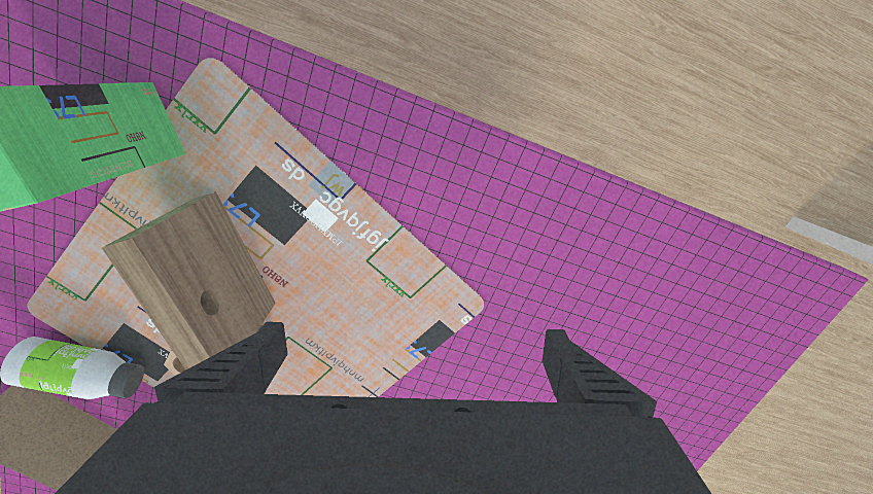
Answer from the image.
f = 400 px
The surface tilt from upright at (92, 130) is 0 degrees.
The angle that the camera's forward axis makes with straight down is 23 degrees.
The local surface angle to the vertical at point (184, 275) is 0 degrees.
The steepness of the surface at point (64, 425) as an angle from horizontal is 59 degrees.
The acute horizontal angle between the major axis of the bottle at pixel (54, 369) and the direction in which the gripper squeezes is 15 degrees.
